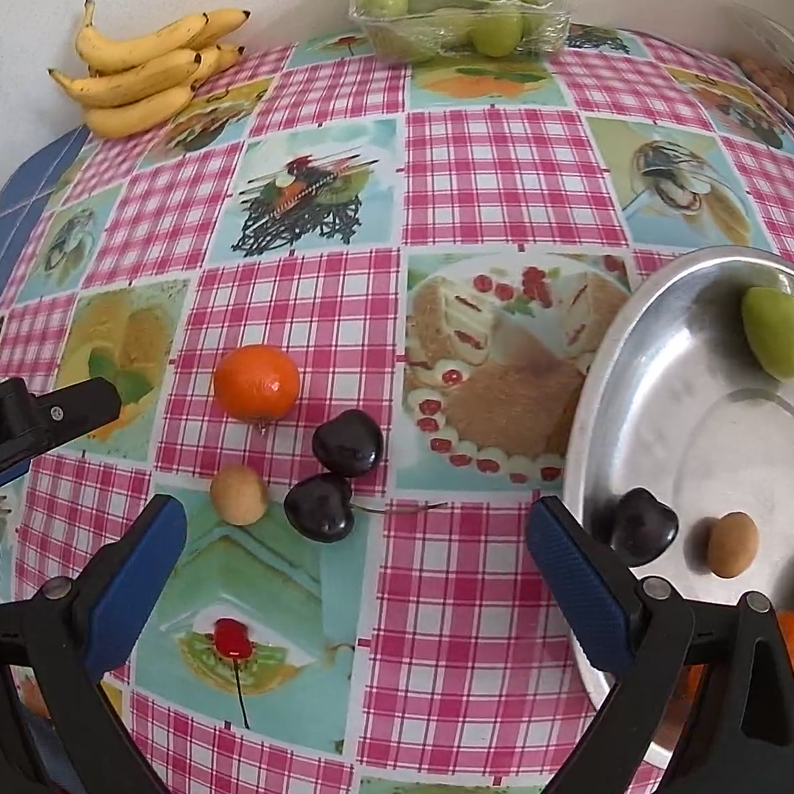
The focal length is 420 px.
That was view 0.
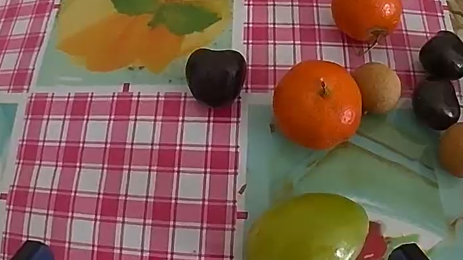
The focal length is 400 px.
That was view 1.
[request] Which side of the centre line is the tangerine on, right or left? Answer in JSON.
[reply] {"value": "right"}
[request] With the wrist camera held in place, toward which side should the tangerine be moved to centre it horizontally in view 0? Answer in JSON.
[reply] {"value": "right"}
